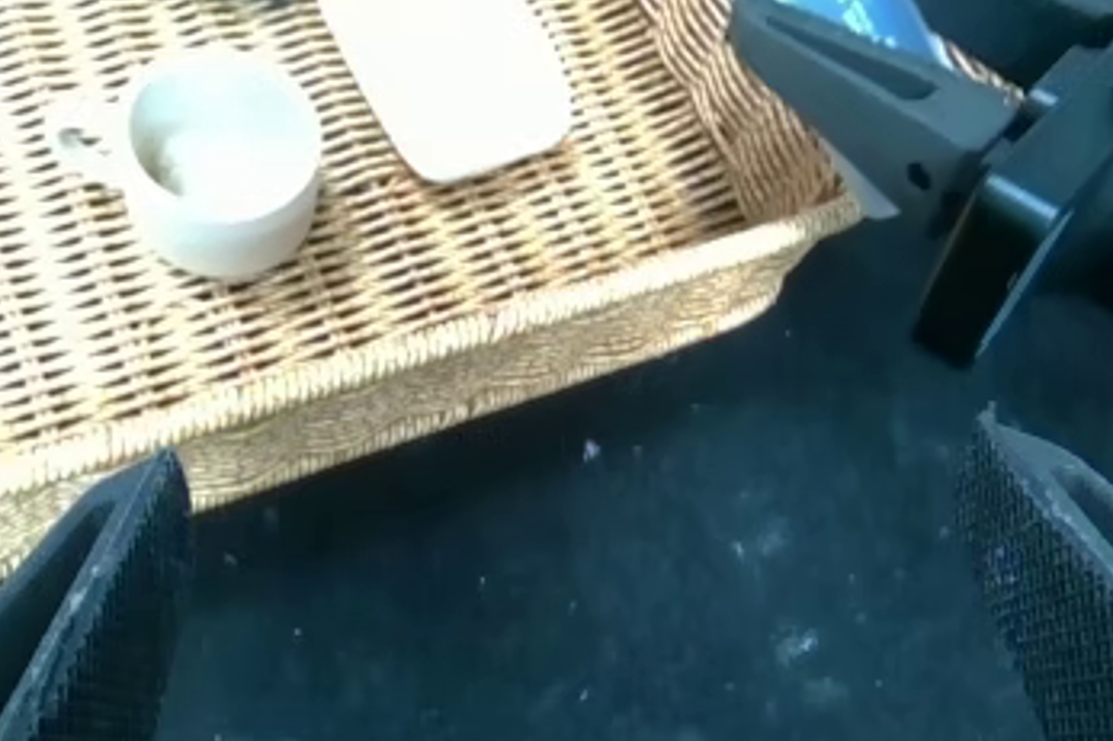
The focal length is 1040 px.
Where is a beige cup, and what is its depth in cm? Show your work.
Position in the image: (206, 142)
Opposite edges: (131, 224), (280, 69)
Size in pixels = √((280 − 131)² + (224 − 69)²) = 215 px
Physical size ≈ 5.9 cm
Depth = focal length × physical size ÷ size in pixels = 1040 × 5.9 ÷ 215 = 28.5 cm
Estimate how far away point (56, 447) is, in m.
0.23
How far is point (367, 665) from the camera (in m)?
0.29
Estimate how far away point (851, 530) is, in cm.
34.1
